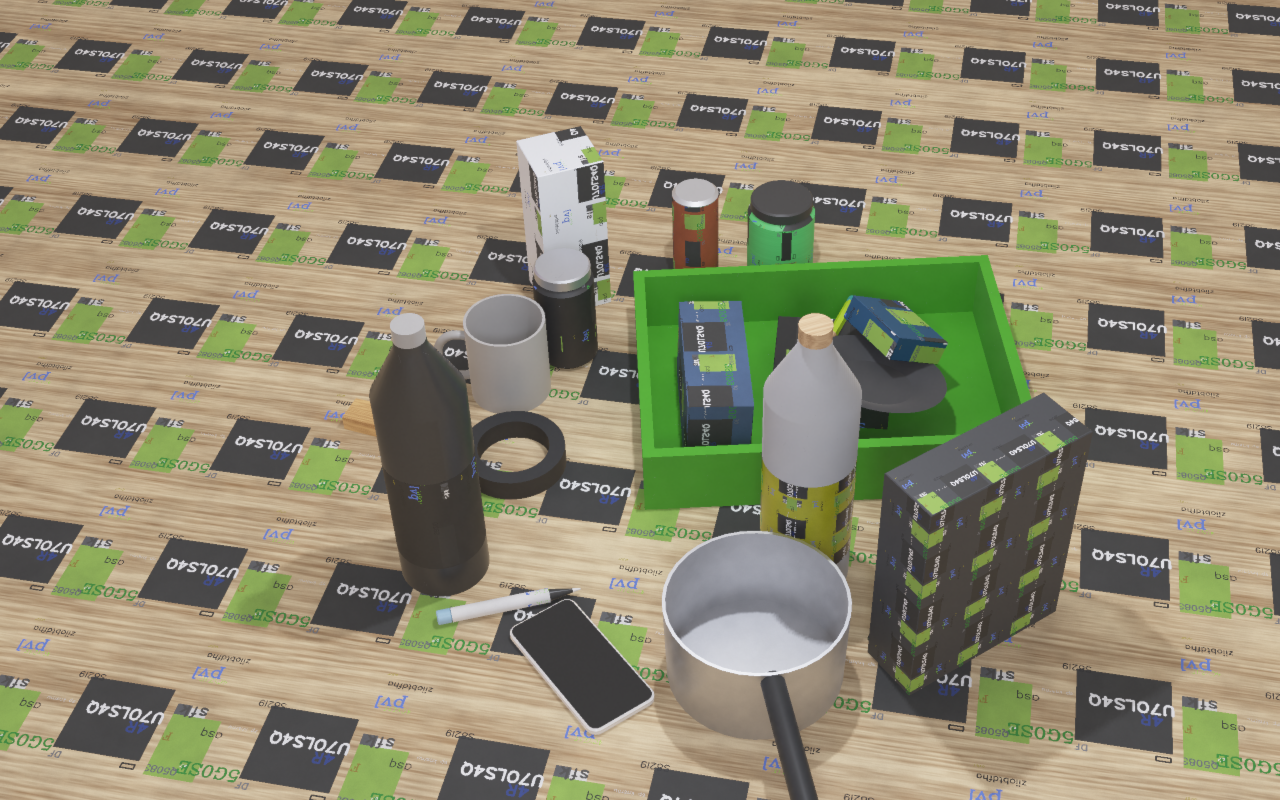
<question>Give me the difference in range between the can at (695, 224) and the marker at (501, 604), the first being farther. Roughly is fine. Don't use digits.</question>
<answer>twenty-eight centimetres</answer>
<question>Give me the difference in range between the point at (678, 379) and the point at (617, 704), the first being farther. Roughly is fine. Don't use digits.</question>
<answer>thirty-one centimetres</answer>
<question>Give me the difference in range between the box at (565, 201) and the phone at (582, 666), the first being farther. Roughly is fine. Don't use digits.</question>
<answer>twenty-nine centimetres</answer>
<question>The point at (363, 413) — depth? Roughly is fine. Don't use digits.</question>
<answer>one hundred eighty-three centimetres</answer>
